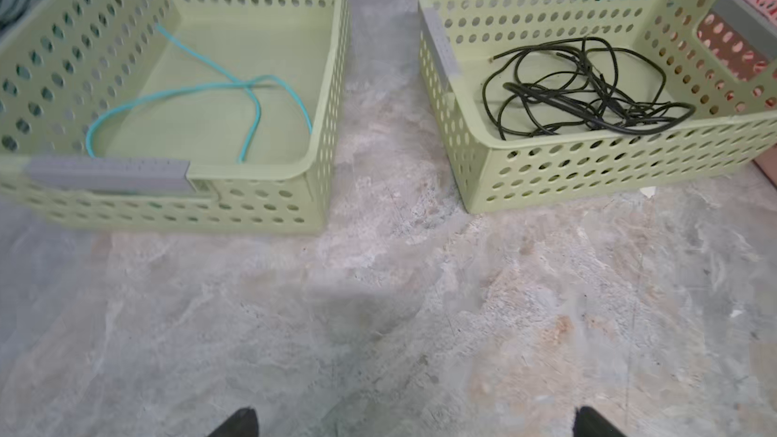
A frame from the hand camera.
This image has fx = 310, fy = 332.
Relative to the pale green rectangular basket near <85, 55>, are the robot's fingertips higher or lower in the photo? lower
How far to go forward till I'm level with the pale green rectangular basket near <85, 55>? 22.3cm
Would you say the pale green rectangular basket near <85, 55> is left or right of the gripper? left
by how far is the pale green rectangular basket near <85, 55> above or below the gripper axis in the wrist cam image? 10.0cm up
